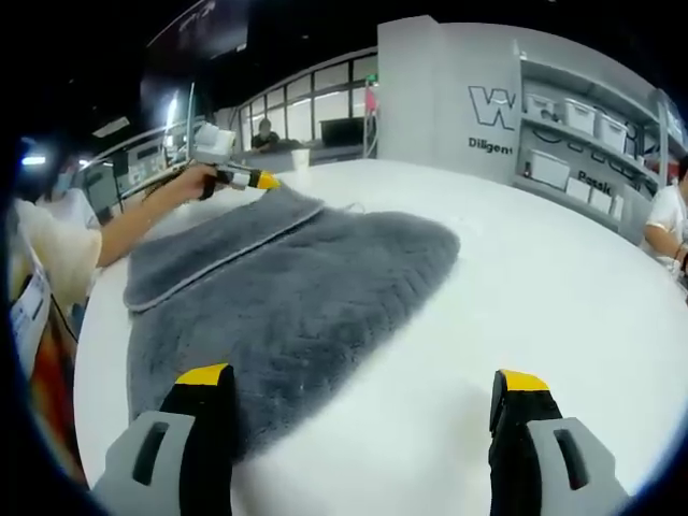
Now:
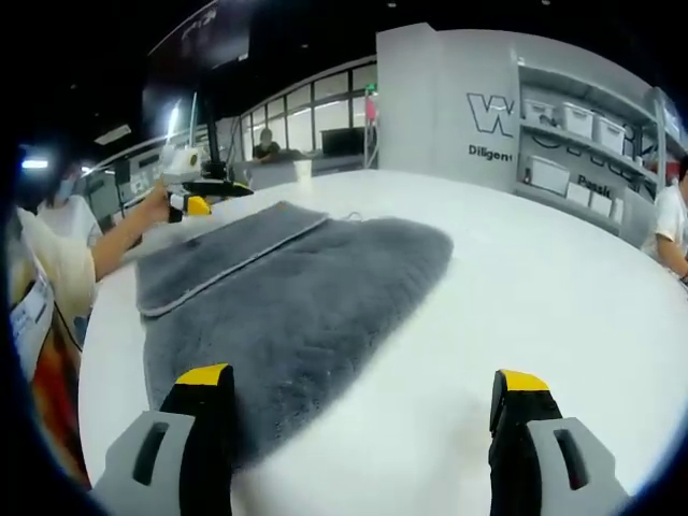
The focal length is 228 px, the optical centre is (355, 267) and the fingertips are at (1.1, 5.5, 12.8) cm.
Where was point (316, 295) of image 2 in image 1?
[306, 294]
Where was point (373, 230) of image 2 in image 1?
[373, 223]
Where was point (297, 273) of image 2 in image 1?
[287, 269]
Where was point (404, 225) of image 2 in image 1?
[406, 219]
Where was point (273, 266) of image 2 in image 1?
[263, 259]
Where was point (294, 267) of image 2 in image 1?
[284, 261]
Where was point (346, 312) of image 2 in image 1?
[338, 314]
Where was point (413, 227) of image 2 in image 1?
[415, 221]
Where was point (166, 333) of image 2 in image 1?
[149, 330]
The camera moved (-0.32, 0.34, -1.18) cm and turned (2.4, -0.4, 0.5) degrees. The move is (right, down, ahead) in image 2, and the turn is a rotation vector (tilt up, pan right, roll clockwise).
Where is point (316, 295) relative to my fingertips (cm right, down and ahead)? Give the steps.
Match in image 1: (306, 294)
Lens distortion: small
With the camera's turn undone = (306, 294) rotated by (-2.4, 0.4, -0.5) degrees = (308, 304)
Disparity in y = 304 - 295 = 9 px, too small to triangulate
Depth ≈ 20.7 cm
Right of the camera = (x - centre x) * depth / focal length = (316 - 355) * 20.7 / 228 = -3.5 cm
Down from the camera = (y - centre y) * depth / focal length = (295 - 267) * 20.7 / 228 = 2.5 cm
From the fingertips = (right, down, depth) - fingertips = (-3.5, 2.5, 20.7) - (1.1, 5.5, 12.8) = (-4.6, -3.0, 7.9) cm
Between the fingers? no
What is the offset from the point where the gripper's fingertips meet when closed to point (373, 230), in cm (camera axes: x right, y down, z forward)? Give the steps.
Match in image 1: (373, 223)
Lens distortion: small
With the camera's turn undone = (373, 223) rotated by (-2.4, 0.4, -0.5) degrees = (374, 233)
Disparity in y = 233 - 230 = 3 px, too small to triangulate
Depth ≈ 31.1 cm
Right of the camera = (x - centre x) * depth / focal length = (373 - 355) * 31.1 / 228 = 2.5 cm
Down from the camera = (y - centre y) * depth / focal length = (230 - 267) * 31.1 / 228 = -5.0 cm
From the fingertips = (right, down, depth) - fingertips = (2.5, -5.0, 31.1) - (1.1, 5.5, 12.8) = (1.4, -10.5, 18.3) cm
Between the fingers? no
